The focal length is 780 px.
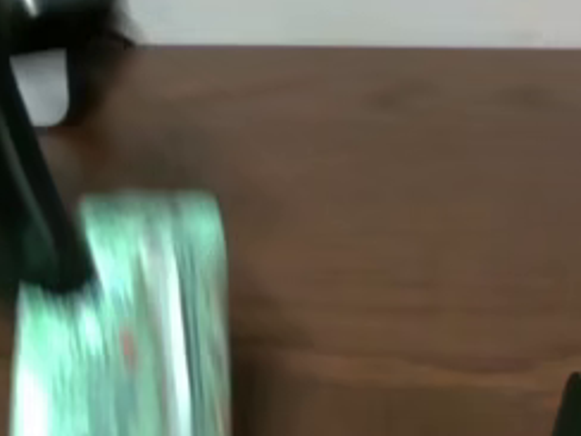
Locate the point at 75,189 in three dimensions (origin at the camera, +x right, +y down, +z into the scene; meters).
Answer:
(-0.125, -0.016, 0.436)

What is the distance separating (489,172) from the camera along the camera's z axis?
1.494 ft

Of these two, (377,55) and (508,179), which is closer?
(508,179)

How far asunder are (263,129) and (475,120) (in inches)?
5.15

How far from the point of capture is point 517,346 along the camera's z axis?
34.8cm

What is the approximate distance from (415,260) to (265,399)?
0.113m

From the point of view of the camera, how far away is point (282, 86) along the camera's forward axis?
54.2cm

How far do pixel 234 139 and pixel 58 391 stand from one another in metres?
0.301

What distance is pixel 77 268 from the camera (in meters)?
0.204

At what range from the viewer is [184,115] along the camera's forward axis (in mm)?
507

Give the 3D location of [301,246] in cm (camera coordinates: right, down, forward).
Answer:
(0.4, 1.4, 39.8)

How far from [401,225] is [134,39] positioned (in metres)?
0.303

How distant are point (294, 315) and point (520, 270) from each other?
0.110 meters

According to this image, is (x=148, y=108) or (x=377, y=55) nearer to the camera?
(x=148, y=108)

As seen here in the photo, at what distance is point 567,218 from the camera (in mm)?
421

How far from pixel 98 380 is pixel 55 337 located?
1.6 cm

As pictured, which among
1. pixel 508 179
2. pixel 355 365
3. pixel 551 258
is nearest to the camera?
pixel 355 365

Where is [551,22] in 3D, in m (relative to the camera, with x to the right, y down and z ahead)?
(0.183, -0.141, 0.585)

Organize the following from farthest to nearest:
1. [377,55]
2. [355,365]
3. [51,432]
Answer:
[377,55] → [355,365] → [51,432]

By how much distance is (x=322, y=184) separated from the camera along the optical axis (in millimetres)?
443

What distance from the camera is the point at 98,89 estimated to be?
0.542 meters

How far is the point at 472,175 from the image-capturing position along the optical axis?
453 mm
